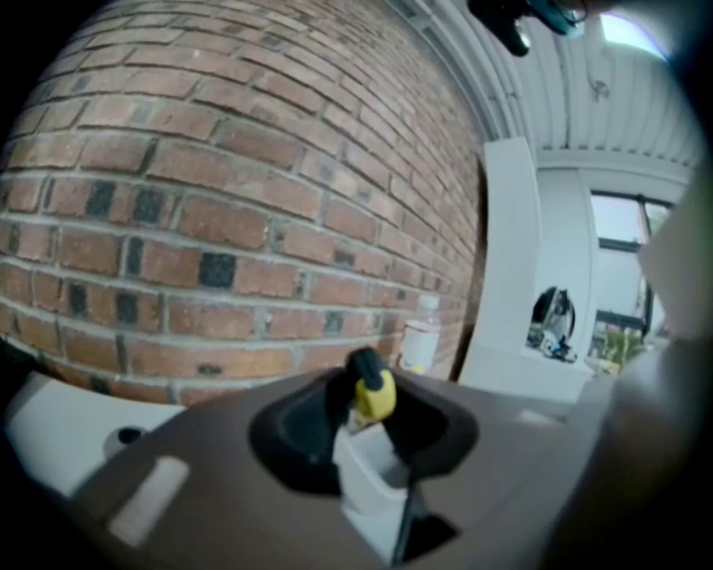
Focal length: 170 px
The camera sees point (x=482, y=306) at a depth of 68.9 cm.
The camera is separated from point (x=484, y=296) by 69.0 cm.
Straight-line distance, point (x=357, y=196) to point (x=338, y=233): 7.8 cm.
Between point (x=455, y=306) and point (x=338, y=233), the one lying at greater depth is point (x=455, y=306).
